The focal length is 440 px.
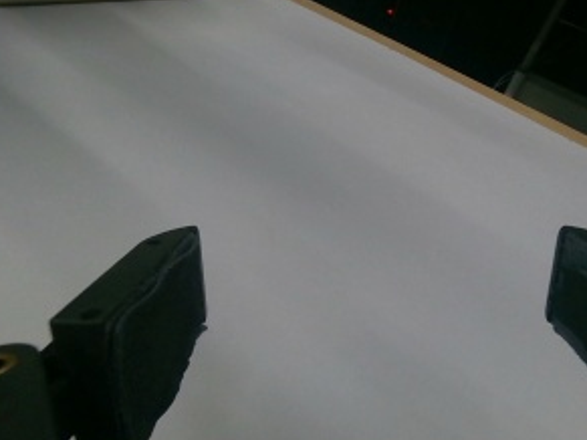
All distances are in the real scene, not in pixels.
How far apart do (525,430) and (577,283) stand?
10.0cm

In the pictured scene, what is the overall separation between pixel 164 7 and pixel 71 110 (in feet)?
0.633

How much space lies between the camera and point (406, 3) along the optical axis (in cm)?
179.2

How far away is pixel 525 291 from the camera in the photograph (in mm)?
210

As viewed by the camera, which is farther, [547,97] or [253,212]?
[547,97]

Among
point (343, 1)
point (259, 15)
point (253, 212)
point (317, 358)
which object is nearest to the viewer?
point (317, 358)

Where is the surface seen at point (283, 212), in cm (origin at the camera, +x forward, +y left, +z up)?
(21.9, 0.4, 0.3)

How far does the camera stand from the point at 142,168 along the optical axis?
223mm

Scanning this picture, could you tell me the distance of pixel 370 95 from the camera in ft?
1.146

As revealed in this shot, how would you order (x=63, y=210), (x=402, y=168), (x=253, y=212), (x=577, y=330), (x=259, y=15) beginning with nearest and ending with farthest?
1. (x=577, y=330)
2. (x=63, y=210)
3. (x=253, y=212)
4. (x=402, y=168)
5. (x=259, y=15)

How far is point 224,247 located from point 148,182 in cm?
5.4

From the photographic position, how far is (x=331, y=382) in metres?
0.155

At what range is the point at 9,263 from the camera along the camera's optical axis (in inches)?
6.62

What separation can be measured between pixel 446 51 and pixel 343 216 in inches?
67.15

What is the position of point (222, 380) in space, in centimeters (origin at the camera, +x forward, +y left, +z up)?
(14.9, 2.3, -5.3)

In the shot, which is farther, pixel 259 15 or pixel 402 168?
pixel 259 15

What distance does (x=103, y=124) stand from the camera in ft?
0.806

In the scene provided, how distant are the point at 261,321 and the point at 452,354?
0.258 ft

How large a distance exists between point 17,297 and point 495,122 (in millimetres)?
360

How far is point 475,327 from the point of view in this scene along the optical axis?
0.610 ft

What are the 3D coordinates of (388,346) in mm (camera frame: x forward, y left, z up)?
(171, -38, -50)

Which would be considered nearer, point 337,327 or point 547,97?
point 337,327

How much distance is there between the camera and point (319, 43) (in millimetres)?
418
